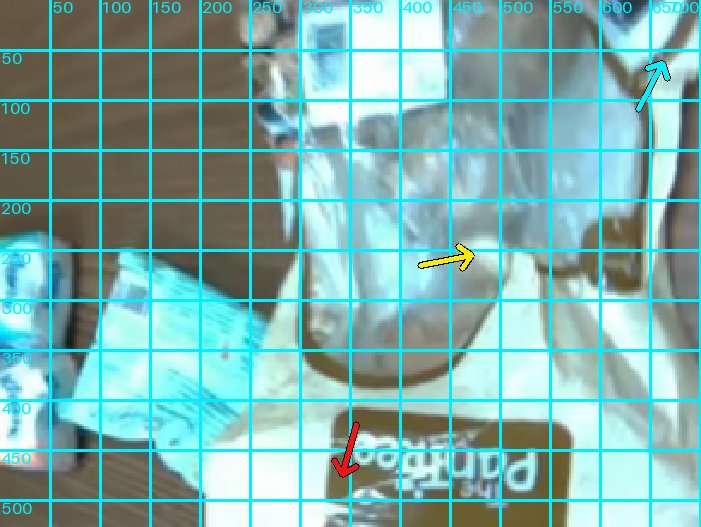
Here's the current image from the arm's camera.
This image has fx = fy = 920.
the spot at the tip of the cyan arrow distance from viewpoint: 0.295m
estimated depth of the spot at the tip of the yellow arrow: 0.296m
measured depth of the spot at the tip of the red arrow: 0.280m
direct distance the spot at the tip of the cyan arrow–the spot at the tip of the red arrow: 0.157m
